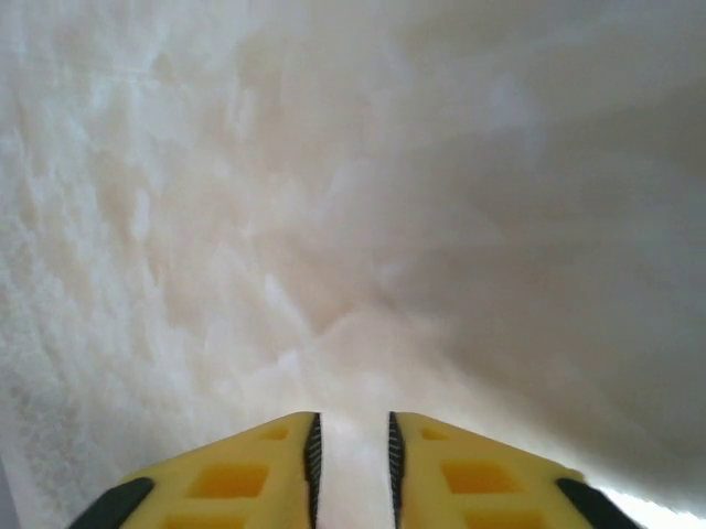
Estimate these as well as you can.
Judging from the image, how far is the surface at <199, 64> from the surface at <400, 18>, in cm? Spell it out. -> Eight centimetres.
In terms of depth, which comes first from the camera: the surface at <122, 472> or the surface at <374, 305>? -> The surface at <374, 305>.
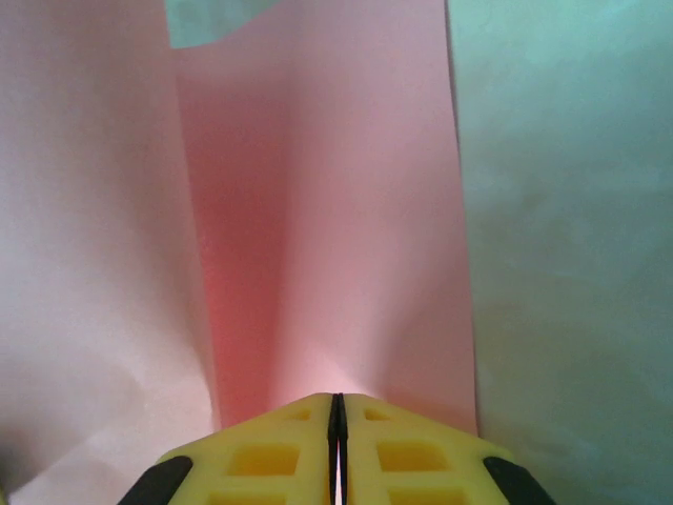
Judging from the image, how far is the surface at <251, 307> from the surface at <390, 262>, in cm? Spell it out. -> Six centimetres.
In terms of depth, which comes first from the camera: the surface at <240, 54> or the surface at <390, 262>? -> The surface at <390, 262>.
